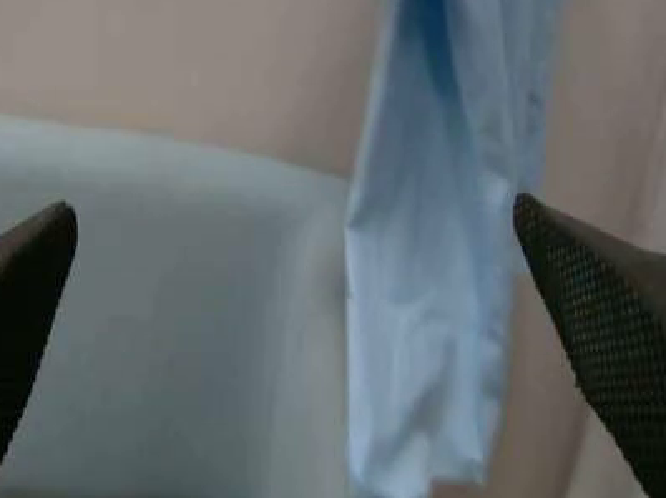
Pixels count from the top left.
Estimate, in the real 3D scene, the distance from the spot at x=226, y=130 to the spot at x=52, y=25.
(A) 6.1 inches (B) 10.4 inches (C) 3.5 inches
B
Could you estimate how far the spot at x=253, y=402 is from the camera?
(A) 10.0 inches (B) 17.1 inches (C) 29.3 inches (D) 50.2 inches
C
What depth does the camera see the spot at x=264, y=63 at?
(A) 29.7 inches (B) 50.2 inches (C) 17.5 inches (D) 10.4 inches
A
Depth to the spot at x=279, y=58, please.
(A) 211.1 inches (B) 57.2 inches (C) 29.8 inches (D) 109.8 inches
C
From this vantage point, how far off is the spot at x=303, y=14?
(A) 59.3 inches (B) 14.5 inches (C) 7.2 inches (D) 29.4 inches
D
